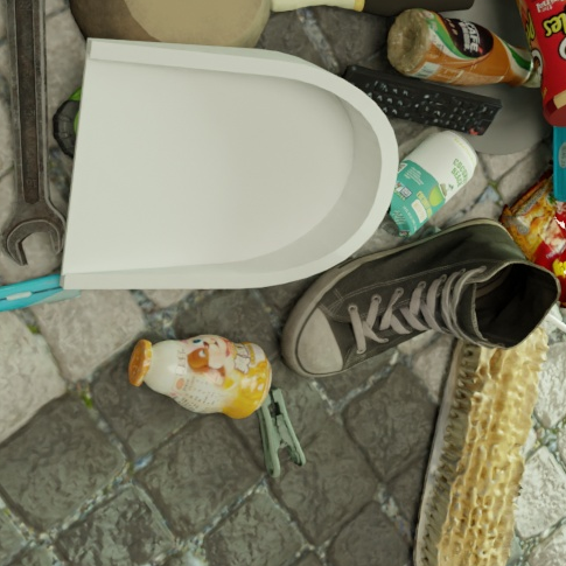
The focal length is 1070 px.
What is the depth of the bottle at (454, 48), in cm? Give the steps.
Edge pixels: (387, 38), (539, 71)
Physical size across the line of sight ≈ 14.2 cm
Size in the image = sqrt((539 - 387)^2 + (71 - 38)^2) = 156 px
Distance = focal length * physical size / size in the image = 1070 * 14.2 / 156 = 97.4 cm
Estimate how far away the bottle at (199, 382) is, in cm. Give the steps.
Edge pixels: (129, 363), (271, 384)
Physical size across the line of sight ≈ 11.6 cm
Size in the image = sqrt((271 - 129)^2 + (384 - 363)^2) = 144 px
Distance = focal length * physical size / size in the image = 1070 * 11.6 / 144 = 86.2 cm
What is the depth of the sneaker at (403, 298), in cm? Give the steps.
Edge pixels: (283, 328), (558, 283)
Physical size across the line of sight ≈ 23.8 cm
Size in the image = sqrt((558 - 283)^2 + (328 - 283)^2) = 279 px
Distance = focal length * physical size / size in the image = 1070 * 23.8 / 279 = 91.3 cm
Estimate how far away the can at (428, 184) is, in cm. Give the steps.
Edge pixels: (388, 216), (466, 140)
Physical size across the line of sight ≈ 9.8 cm
Size in the image = sqrt((466 - 388)^2 + (216 - 140)^2) = 109 px
Distance = focal length * physical size / size in the image = 1070 * 9.8 / 109 = 96.2 cm
